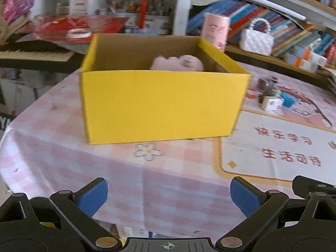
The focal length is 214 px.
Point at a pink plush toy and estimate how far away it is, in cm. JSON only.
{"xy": [177, 63], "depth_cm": 39.7}
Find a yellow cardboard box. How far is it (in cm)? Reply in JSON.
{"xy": [160, 100], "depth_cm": 28.6}
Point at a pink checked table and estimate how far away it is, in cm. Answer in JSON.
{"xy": [183, 174], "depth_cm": 28.6}
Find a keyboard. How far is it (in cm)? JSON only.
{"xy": [12, 54], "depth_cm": 58.1}
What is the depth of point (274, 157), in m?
0.336
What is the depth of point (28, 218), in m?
0.064
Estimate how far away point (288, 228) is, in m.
0.061
